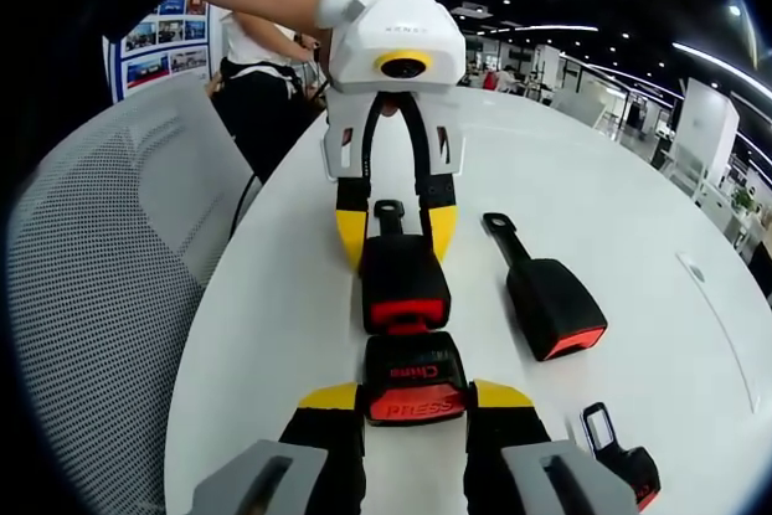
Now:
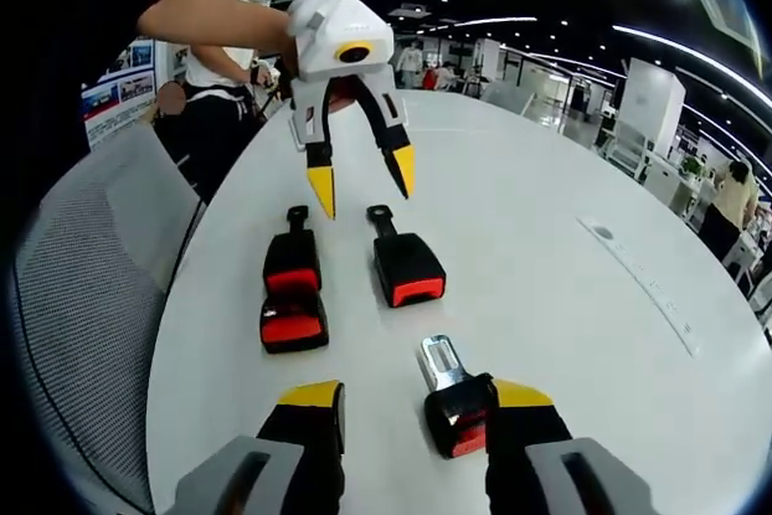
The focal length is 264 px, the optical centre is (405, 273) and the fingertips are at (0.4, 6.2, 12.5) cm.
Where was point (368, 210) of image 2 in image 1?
[484, 216]
